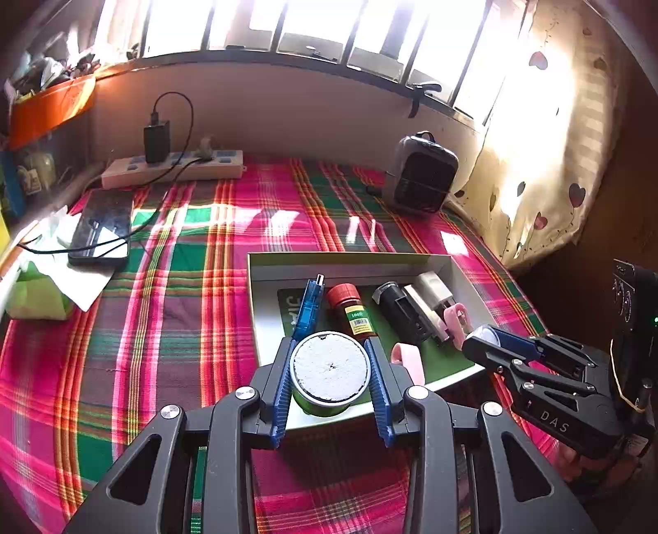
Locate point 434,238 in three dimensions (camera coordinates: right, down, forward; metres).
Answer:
(0.177, -0.068, 0.392)

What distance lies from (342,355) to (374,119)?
525 millimetres

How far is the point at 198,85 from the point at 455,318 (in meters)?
0.559

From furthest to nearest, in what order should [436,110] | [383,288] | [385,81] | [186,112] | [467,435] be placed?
[436,110], [385,81], [186,112], [383,288], [467,435]

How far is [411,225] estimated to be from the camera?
39.9 cm

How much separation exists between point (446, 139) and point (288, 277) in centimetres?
55.3

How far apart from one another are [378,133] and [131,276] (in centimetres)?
52.8

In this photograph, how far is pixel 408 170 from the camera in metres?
0.366

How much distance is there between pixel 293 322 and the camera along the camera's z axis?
0.214 metres

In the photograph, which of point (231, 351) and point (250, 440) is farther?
point (231, 351)

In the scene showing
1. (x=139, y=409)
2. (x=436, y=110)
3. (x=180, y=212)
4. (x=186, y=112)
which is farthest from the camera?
(x=436, y=110)

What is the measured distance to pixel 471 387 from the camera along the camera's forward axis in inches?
8.22

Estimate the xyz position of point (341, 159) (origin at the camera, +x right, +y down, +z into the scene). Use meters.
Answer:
(0.029, -0.265, 0.516)

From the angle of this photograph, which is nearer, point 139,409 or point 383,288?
point 139,409

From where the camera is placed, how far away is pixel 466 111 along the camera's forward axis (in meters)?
0.479

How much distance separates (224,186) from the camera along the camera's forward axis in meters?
0.343

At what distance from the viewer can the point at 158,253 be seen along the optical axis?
22.3cm

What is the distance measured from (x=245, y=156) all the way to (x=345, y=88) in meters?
0.245

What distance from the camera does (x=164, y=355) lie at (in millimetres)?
162

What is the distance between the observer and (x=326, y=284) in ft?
0.832

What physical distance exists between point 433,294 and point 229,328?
0.678ft

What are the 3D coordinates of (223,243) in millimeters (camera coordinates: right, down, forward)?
(-114, -39, 259)

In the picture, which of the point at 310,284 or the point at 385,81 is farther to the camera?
the point at 385,81
